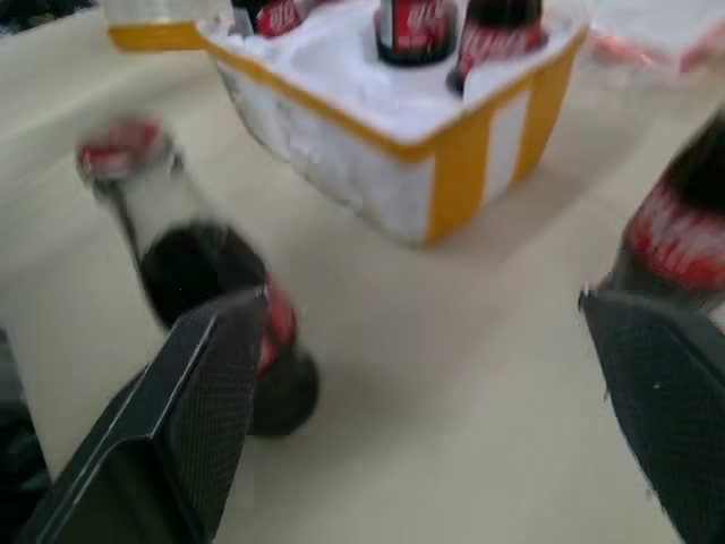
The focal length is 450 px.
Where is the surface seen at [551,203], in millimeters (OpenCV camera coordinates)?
(146, -49, 334)

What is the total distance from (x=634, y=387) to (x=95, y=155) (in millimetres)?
151

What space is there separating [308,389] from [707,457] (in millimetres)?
206

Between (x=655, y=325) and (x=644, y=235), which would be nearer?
(x=655, y=325)

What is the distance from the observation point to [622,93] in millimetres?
403

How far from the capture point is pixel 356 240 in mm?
331

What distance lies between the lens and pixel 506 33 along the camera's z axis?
0.273m

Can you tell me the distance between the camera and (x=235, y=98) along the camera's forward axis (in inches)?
14.85

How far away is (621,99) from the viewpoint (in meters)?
0.398

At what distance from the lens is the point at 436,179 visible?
0.271 meters

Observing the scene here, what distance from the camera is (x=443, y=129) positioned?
24.8 centimetres

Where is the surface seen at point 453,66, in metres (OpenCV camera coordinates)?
(0.073, -0.152, 0.333)

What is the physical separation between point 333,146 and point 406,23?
114mm

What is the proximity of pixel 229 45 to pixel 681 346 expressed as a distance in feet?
1.166

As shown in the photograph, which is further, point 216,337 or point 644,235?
point 644,235

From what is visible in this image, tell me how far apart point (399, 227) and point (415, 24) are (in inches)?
6.09

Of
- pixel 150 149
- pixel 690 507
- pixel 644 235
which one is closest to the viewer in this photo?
pixel 690 507

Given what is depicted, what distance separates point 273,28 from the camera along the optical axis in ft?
1.146

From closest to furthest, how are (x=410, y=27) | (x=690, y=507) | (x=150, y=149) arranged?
(x=690, y=507) < (x=150, y=149) < (x=410, y=27)

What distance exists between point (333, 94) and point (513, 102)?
0.369 ft

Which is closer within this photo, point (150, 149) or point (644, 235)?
point (150, 149)

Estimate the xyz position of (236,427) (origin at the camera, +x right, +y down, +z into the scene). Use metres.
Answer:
(-0.021, 0.028, 0.078)

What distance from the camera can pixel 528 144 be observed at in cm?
32.5
